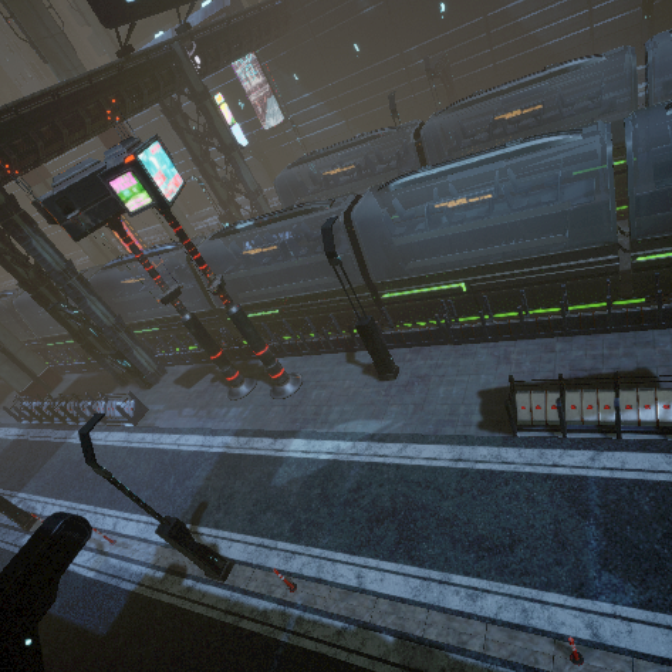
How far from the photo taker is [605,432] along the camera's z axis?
10.6 m

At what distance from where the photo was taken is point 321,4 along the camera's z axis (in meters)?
34.1

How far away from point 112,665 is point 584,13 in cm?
3913

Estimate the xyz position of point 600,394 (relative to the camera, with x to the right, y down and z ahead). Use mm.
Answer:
(6510, 1464, 10768)

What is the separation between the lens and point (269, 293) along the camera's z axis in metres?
21.0

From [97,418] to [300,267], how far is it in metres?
13.1

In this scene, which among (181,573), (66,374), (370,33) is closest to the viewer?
(181,573)

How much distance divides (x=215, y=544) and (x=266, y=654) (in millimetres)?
3949

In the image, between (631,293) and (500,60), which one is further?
(500,60)

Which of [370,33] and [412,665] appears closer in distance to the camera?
[412,665]

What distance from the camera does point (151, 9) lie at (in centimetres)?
2188

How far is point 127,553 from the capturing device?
1457 centimetres

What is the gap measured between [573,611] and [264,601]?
23.5 ft

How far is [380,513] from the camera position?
459 inches

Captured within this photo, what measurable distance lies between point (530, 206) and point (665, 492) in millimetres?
9262

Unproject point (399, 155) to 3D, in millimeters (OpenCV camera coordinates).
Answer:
(3020, -8250, 21605)

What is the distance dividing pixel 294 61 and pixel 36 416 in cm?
3137

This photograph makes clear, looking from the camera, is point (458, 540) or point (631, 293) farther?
point (631, 293)

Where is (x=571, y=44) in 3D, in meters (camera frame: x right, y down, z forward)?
(15.16, -18.48, 29.77)

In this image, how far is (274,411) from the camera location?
56.3 feet

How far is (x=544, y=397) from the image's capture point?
11.5 metres

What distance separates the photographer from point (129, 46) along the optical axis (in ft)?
71.6

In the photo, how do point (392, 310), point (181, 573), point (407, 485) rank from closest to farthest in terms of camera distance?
point (407, 485) → point (181, 573) → point (392, 310)
